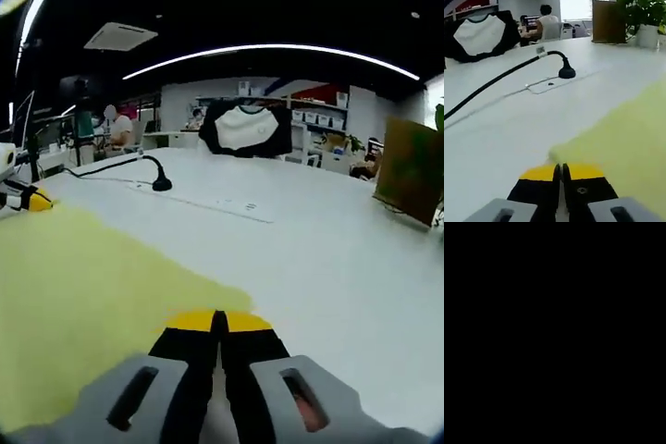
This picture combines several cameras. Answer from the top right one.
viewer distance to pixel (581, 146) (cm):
13.9
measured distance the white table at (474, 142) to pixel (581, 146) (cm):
12.5
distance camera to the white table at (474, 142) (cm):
16.0
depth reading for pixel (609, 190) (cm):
7.1
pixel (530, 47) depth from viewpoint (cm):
75.8
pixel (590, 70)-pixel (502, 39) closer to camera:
pixel (590, 70)
